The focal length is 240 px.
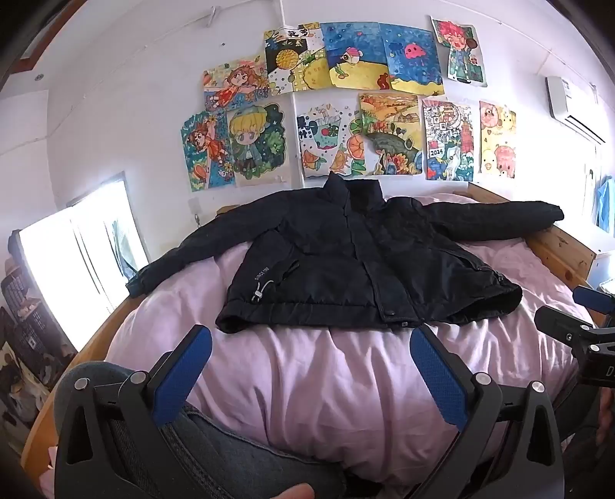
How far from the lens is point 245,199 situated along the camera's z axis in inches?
38.79

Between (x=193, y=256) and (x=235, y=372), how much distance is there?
32.9 cm

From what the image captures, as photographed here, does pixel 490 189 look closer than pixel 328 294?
No

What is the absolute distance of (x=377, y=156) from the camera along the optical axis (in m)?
0.874

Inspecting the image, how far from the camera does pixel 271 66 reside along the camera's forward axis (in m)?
0.696

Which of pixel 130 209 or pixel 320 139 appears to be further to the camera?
pixel 130 209

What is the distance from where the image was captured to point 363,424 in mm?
195

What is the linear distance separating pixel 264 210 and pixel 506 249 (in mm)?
669

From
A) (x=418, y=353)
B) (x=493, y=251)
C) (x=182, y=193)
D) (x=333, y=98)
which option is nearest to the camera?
(x=418, y=353)

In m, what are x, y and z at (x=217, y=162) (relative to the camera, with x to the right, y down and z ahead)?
(-0.398, -0.415, 0.907)

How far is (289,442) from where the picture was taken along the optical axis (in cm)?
20.3

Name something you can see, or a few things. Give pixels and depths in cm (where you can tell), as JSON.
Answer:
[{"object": "black padded jacket", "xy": [346, 261], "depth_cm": 41.5}, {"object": "bright window", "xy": [80, 253]}, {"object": "pink duvet", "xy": [327, 384], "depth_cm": 22.7}, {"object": "grey cushion", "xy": [215, 453]}]

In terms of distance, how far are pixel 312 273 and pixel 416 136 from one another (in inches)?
32.27

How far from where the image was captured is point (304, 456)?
0.200 metres

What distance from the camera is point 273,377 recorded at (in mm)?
235

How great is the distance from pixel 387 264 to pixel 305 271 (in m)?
0.167

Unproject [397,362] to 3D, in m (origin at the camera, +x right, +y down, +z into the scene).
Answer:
(0.099, 0.118, 0.238)

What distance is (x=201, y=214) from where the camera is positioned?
3.367 feet
